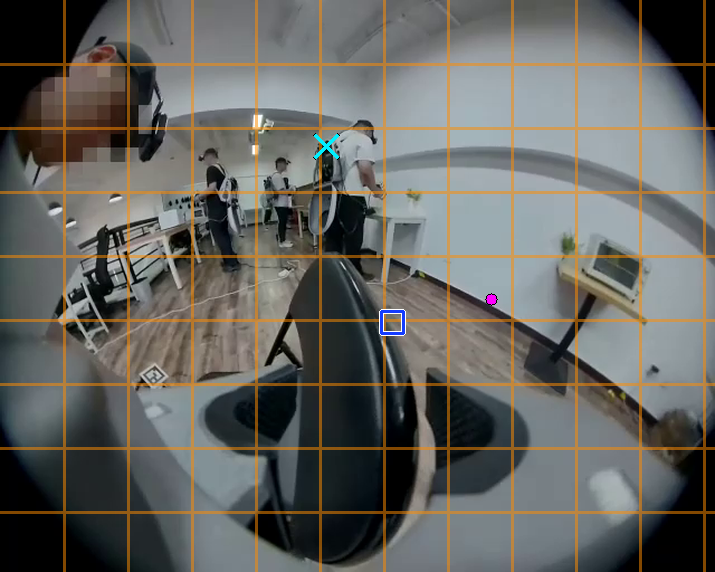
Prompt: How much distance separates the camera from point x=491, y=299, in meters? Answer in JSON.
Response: {"estimate_m": 1.43}

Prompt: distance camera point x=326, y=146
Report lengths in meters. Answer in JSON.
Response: {"estimate_m": 1.23}

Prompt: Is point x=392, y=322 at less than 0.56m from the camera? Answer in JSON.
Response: {"estimate": false}

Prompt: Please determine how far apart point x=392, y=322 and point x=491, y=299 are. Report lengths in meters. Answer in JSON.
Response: {"estimate_m": 1.07}

